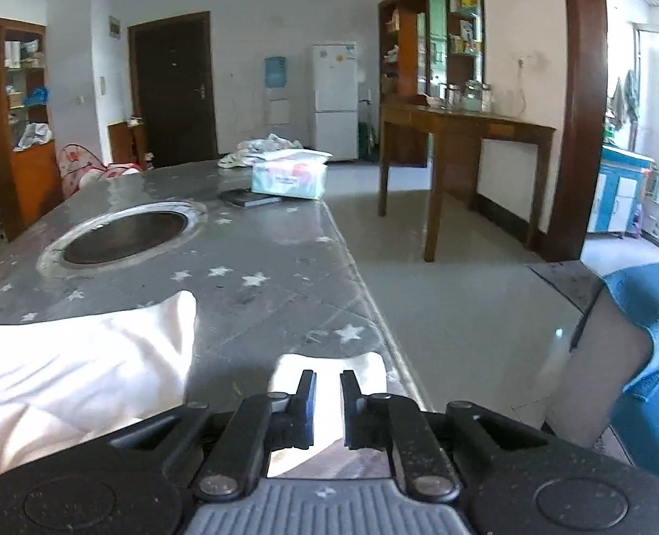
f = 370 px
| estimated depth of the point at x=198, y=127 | 165.0 inches |
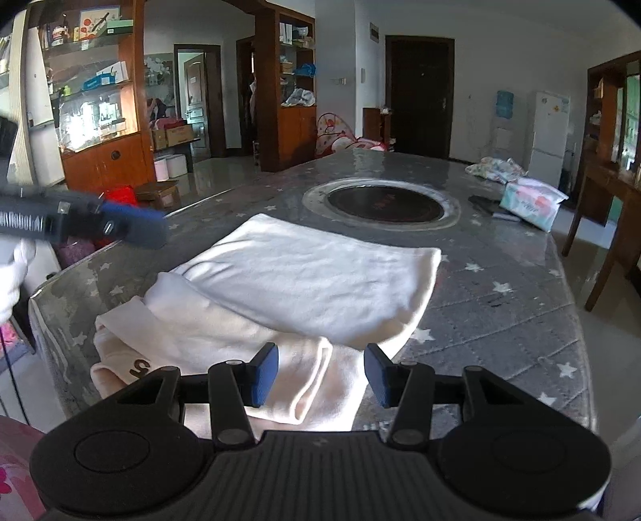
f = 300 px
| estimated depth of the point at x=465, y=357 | 9.2 inches |
